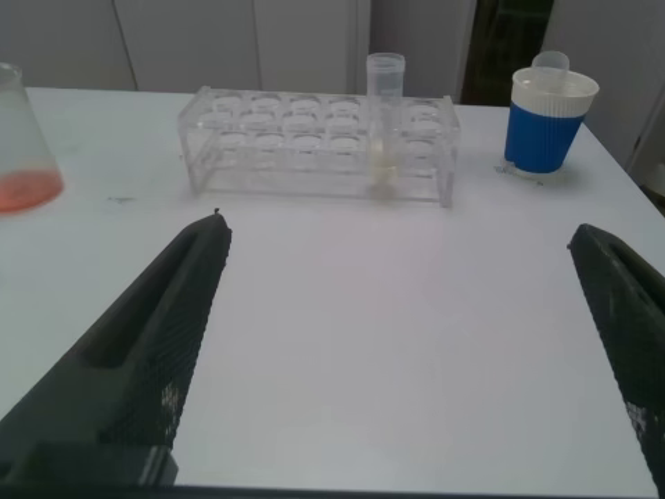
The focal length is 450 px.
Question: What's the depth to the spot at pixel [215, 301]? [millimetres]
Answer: About 329 mm

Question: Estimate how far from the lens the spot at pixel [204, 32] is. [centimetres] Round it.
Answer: About 133 cm

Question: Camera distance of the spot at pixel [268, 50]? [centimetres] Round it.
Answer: About 130 cm

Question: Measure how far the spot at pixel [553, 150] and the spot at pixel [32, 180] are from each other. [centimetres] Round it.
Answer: About 48 cm

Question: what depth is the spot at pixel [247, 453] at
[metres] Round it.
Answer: About 0.24 m

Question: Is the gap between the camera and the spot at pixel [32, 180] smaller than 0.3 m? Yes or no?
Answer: No

